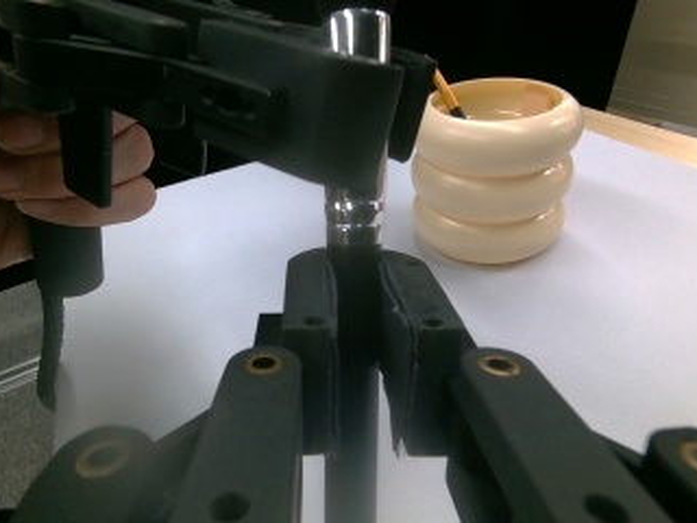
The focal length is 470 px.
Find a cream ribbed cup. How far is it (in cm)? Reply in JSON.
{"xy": [493, 168], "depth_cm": 27.1}
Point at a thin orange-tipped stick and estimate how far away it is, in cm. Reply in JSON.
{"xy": [451, 103], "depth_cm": 31.2}
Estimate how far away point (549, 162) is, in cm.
27.1
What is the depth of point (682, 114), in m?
1.300
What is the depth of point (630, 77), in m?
1.391
